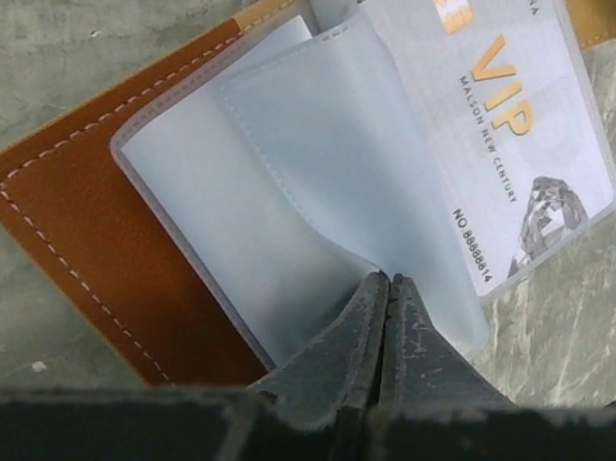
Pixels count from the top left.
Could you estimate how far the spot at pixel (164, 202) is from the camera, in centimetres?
12.2 cm.
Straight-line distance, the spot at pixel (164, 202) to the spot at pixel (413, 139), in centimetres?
5.2 cm.
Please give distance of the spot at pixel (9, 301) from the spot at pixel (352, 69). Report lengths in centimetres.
8.1 cm.
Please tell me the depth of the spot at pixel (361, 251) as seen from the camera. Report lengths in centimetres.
13.7 cm.
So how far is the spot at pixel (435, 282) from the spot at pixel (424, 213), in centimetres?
1.9 cm.
